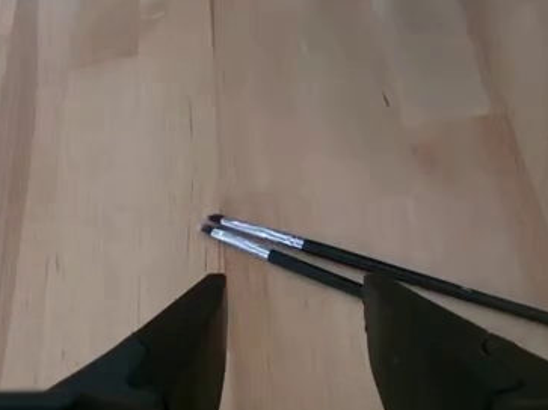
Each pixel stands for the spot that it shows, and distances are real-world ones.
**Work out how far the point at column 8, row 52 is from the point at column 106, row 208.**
5.8 in

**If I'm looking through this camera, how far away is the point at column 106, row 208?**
9.8 in

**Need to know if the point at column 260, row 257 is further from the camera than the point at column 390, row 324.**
yes

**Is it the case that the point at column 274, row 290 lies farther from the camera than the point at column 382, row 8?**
no

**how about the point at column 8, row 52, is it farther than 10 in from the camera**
yes

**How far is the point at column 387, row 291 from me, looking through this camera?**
3.7 in

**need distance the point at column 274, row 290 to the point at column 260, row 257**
0.7 in

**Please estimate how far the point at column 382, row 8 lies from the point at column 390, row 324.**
8.8 in

